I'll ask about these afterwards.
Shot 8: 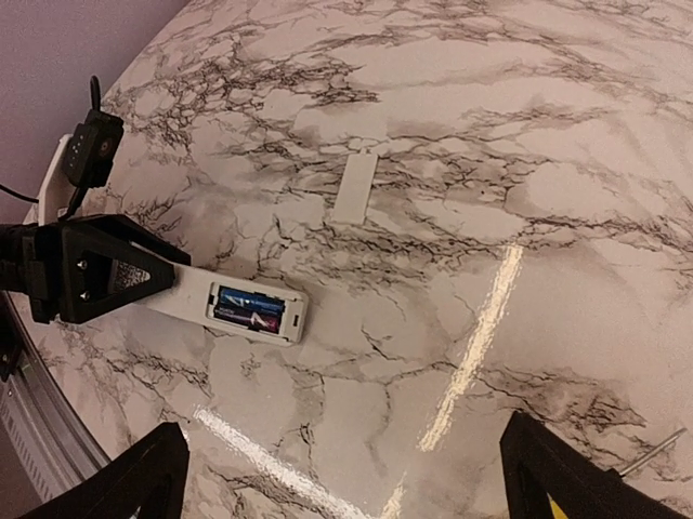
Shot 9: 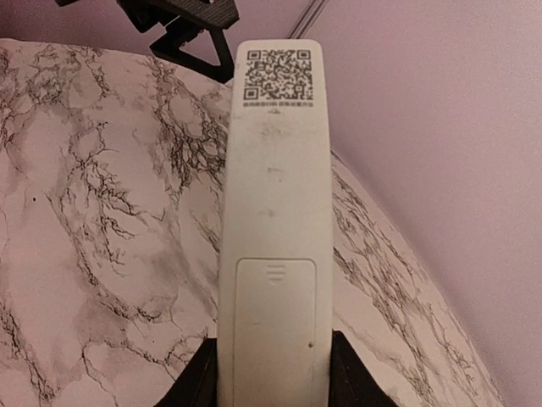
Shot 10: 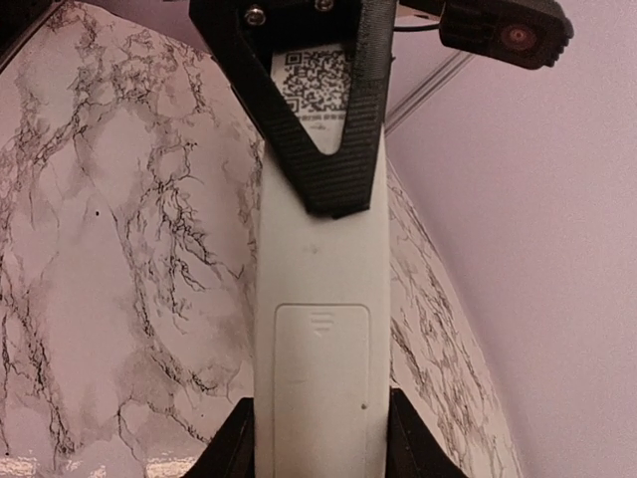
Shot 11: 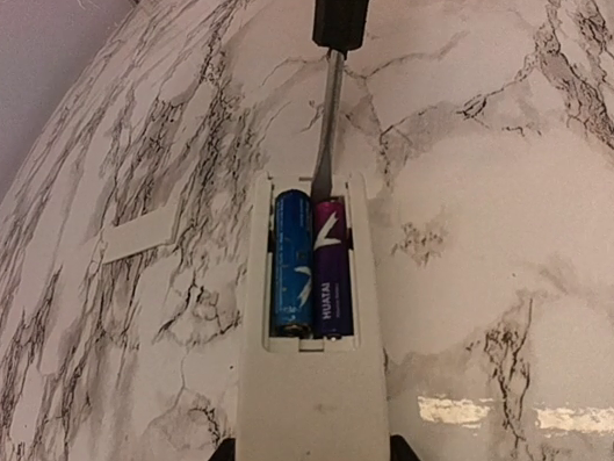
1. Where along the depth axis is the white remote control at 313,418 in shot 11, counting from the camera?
About 8.1 cm
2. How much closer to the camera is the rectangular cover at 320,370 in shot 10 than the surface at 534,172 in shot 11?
3.2 cm
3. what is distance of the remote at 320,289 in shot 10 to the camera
About 8.6 cm
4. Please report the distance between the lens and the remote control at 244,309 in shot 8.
About 22.7 cm
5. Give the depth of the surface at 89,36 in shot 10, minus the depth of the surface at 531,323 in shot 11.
22.3 cm
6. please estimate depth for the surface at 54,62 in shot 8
About 49.9 cm
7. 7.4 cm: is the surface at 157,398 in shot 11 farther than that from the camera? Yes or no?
Yes
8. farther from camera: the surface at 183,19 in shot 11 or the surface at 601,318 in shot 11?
The surface at 183,19 in shot 11
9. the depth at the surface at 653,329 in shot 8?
About 16.4 cm
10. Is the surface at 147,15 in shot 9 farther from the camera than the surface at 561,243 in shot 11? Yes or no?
Yes
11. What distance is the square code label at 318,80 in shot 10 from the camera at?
About 9.6 cm
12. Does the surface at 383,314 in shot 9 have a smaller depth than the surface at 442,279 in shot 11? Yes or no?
No
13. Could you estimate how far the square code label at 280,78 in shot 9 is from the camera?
About 10.1 cm
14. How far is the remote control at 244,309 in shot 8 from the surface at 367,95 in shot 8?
About 21.0 cm
